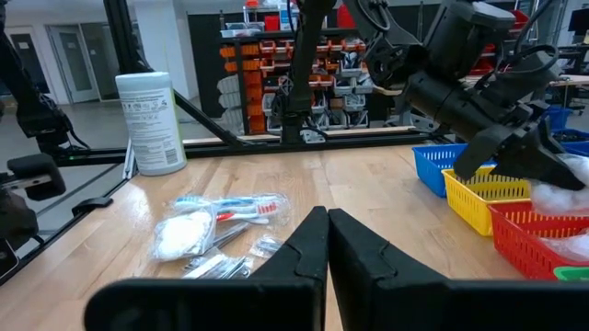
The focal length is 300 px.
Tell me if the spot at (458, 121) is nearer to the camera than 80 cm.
Yes.
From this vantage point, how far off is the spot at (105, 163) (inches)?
The spot at (105, 163) sits 29.5 in from the camera.
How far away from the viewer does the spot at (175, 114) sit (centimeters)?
The spot at (175, 114) lies at roughly 63.9 cm from the camera.
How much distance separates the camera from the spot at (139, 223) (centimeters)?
From the lens, the spot at (139, 223) is about 45.9 cm away.
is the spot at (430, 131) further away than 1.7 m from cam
No.
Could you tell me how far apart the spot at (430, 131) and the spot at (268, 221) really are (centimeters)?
The vector from the spot at (430, 131) to the spot at (268, 221) has a length of 54.1 cm.
